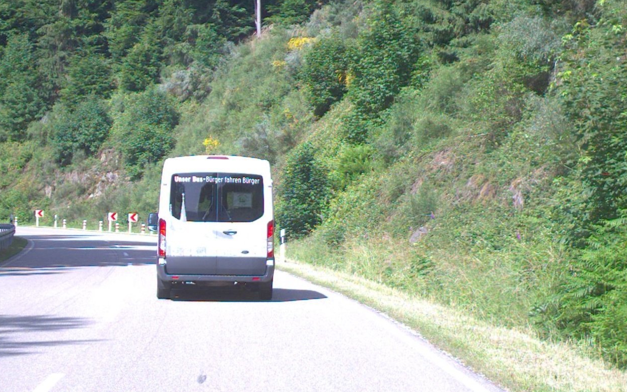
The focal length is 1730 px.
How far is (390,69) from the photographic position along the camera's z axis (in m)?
73.8

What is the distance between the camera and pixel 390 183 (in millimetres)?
60741

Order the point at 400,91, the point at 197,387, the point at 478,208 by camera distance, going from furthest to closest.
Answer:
the point at 400,91 → the point at 478,208 → the point at 197,387

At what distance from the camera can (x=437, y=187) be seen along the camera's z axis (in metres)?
50.8

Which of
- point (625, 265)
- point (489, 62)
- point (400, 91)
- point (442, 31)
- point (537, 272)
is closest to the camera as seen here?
point (625, 265)

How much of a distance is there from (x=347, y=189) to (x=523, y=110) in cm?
1331

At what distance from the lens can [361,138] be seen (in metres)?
74.0

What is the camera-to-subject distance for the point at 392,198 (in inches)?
2347

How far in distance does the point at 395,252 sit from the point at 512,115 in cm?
1350

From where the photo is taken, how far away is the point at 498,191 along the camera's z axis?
4954 cm

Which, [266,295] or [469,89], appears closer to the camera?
[266,295]

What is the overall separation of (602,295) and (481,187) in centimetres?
2872

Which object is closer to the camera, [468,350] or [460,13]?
[468,350]

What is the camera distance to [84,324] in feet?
74.5

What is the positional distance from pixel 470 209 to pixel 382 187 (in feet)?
52.3

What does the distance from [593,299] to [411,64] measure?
52.4 metres

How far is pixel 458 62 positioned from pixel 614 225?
4656 centimetres

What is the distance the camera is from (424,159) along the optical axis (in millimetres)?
59061

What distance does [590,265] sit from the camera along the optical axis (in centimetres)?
2285

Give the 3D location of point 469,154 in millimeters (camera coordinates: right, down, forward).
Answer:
(4940, -1306, 54659)

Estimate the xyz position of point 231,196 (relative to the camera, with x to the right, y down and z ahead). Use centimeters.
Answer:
(-135, 1, 2837)

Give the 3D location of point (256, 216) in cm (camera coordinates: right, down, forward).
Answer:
(-94, 33, 2833)

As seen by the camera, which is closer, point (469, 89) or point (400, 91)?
point (469, 89)
